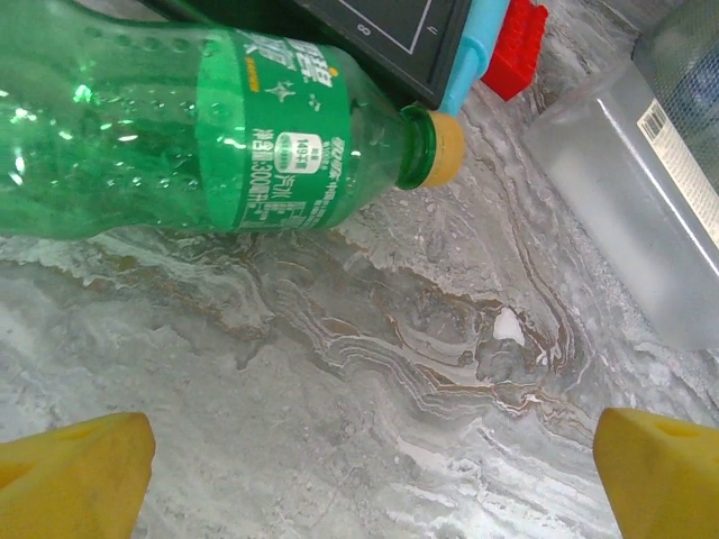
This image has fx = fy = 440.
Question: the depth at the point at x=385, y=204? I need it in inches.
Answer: It's roughly 7.9 inches from the lens.

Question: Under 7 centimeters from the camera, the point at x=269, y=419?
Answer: no

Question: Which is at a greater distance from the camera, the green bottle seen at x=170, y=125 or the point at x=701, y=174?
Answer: The point at x=701, y=174.

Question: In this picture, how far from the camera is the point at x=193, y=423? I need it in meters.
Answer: 0.143 meters from the camera.

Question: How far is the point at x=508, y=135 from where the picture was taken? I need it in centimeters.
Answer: Roughly 26.0 centimeters.

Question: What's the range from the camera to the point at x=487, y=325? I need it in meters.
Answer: That's 0.215 meters.

